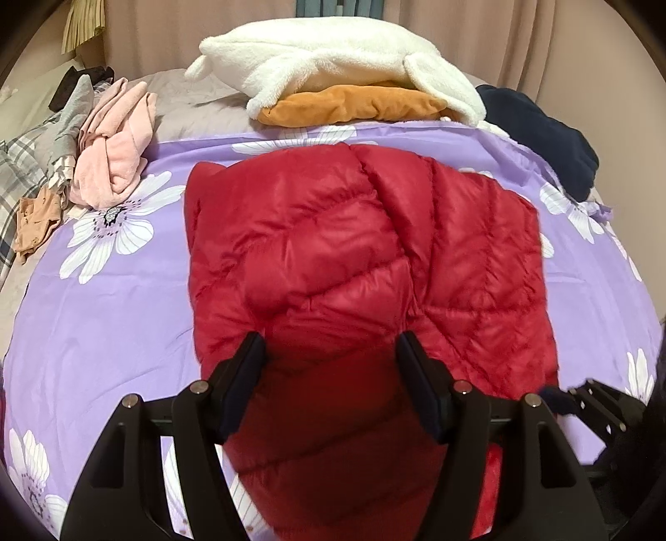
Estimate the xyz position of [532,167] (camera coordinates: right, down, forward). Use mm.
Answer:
(395, -210, 367)

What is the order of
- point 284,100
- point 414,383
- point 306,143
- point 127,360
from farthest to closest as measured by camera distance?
1. point 306,143
2. point 284,100
3. point 127,360
4. point 414,383

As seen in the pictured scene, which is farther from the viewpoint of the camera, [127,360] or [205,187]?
[127,360]

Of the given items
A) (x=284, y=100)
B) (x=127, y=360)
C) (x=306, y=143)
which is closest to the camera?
(x=127, y=360)

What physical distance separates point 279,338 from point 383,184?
0.091 m

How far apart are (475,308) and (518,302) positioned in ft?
0.100

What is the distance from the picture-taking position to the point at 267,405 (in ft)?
0.328

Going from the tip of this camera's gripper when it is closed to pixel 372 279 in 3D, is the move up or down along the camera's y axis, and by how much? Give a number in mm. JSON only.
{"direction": "up", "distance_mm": 32}

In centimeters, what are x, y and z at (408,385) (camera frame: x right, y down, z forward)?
(2.9, 4.4, 9.1)

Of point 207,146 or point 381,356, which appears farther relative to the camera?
point 207,146

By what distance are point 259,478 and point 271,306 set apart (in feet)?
0.265

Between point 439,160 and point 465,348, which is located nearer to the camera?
point 465,348

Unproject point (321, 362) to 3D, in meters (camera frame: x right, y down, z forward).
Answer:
(-0.005, 0.040, 0.111)

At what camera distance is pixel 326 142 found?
34.9cm

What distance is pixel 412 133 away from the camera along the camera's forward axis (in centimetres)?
34.9

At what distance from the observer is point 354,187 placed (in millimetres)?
125

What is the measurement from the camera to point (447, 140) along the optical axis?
353 mm

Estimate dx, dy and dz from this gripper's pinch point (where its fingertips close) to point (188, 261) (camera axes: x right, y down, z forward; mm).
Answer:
(-157, -47, 118)

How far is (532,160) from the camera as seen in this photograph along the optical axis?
0.360 m

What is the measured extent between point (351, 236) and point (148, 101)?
0.523 metres

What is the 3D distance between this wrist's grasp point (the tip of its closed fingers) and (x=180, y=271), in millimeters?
200

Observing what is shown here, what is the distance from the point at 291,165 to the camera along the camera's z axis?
0.127 m

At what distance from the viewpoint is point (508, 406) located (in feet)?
0.208

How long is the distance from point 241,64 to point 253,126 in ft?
0.373

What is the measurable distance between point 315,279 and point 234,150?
347 mm

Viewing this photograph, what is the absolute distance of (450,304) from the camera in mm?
120

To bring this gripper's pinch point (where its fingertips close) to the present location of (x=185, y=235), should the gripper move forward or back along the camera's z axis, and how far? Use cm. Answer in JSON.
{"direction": "forward", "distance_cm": 14.0}
